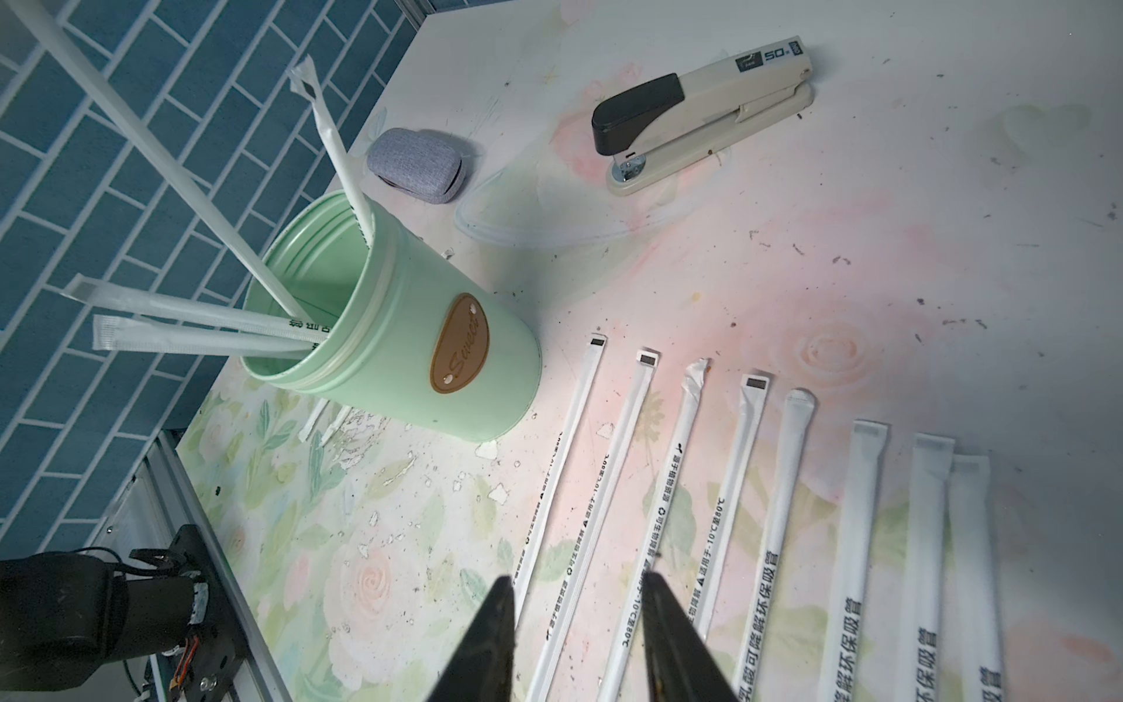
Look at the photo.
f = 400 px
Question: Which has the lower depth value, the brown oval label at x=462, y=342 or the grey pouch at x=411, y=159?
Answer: The brown oval label

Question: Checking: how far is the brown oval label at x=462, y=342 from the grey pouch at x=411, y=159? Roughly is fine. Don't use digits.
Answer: Three hundred three millimetres

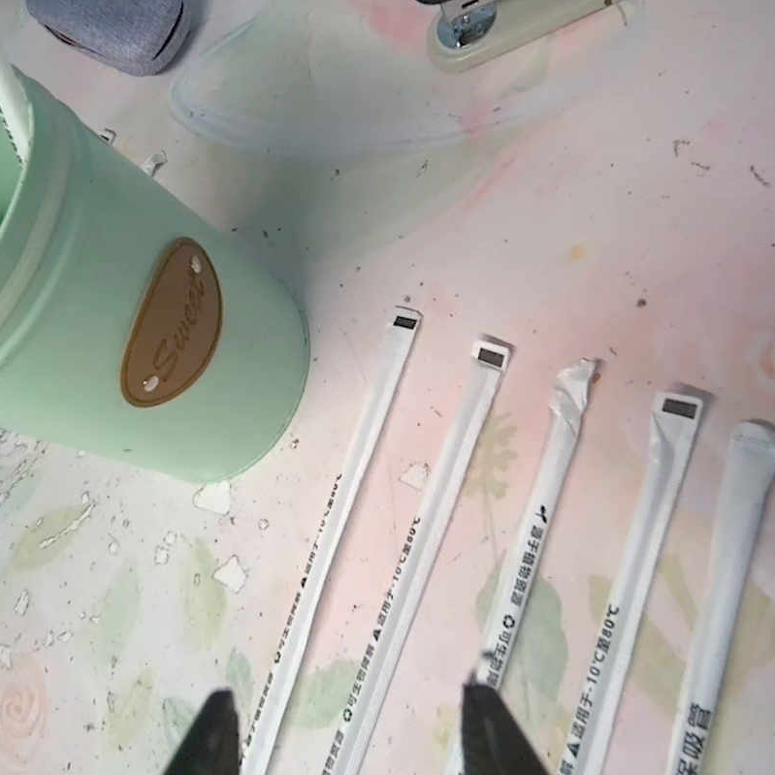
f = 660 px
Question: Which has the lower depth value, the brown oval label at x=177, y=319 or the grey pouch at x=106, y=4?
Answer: The brown oval label

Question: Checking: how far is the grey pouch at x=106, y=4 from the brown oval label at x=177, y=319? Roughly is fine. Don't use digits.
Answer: Two hundred ninety-eight millimetres

